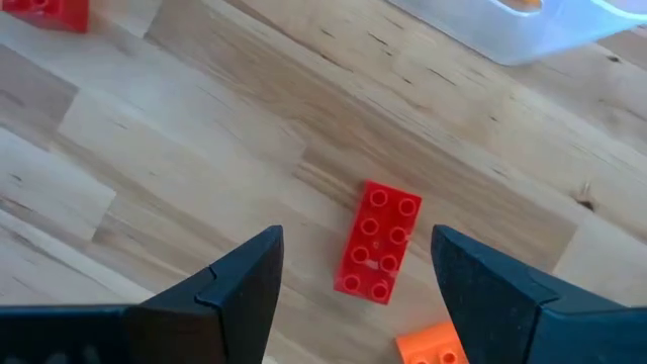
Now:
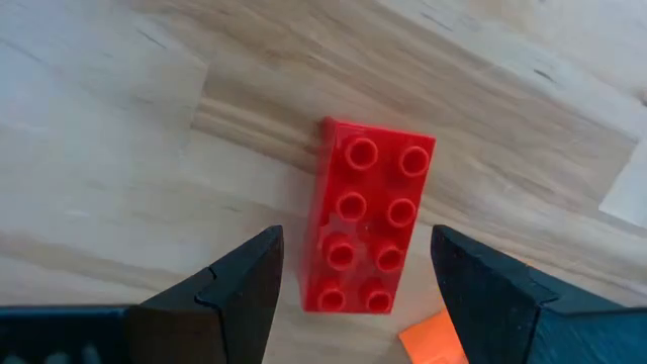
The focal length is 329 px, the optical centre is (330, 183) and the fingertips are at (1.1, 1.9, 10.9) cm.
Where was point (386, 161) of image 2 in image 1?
[392, 205]
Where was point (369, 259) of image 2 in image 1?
[376, 261]
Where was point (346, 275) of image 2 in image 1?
[361, 267]
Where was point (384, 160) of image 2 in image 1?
[391, 204]
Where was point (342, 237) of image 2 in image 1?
[362, 244]
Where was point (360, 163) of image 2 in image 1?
[377, 202]
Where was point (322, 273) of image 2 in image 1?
[347, 264]
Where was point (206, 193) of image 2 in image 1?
[291, 212]
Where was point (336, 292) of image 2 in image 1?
[354, 278]
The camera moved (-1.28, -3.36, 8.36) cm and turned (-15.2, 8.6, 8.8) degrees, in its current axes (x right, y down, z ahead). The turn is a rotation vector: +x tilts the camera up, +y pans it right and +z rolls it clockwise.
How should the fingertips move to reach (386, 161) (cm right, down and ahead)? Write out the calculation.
Same point in image 1: (392, 205)
Lens distortion: small
With the camera's turn undone = (392, 205) rotated by (15.2, -8.6, -8.8) degrees = (338, 111)
Shift in y = 111 - 161 = -50 px
Pixels from centre = 111 - 183 = -72 px
Depth = (focal length · move down - pixels from centre · move ahead) / shift = (329 · (-3.36) - (-72) · 8.36) / (-50) = (-1105.44 - (-601.92)) / (-50) = -503.52 / (-50) = 10.1 cm
Right of the camera = (x - centre x) · depth / focal length = (386 - 330) · 10.1 / 329 = 1.7 cm
Down from the camera = (y - centre y) · depth / focal length = (161 - 183) · 10.1 / 329 = -0.7 cm
Offset = (right, down, depth) - fingertips = (1.7, -0.7, 10.1) - (1.1, 1.9, 10.9) = (0.6, -2.6, -0.8) cm
If I closed now, would that point be between the fingertips? no
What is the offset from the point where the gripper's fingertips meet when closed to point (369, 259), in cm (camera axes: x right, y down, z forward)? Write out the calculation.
Same point in image 1: (376, 261)
Lens distortion: small
With the camera's turn undone = (376, 261) rotated by (15.2, -8.6, -8.8) degrees = (330, 168)
Shift in y = 168 - 259 = -91 px
Pixels from centre = 168 - 183 = -15 px
Depth = (focal length · move down - pixels from centre · move ahead) / shift = (329 · (-3.36) - (-15) · 8.36) / (-91) = (-1105.44 - (-125.4)) / (-91) = -980.04 / (-91) = 10.8 cm
Right of the camera = (x - centre x) · depth / focal length = (369 - 330) · 10.8 / 329 = 1.3 cm
Down from the camera = (y - centre y) · depth / focal length = (259 - 183) · 10.8 / 329 = 2.5 cm
Offset = (right, down, depth) - fingertips = (1.3, 2.5, 10.8) - (1.1, 1.9, 10.9) = (0.2, 0.6, -0.1) cm
If I closed now, would that point be between the fingertips? yes
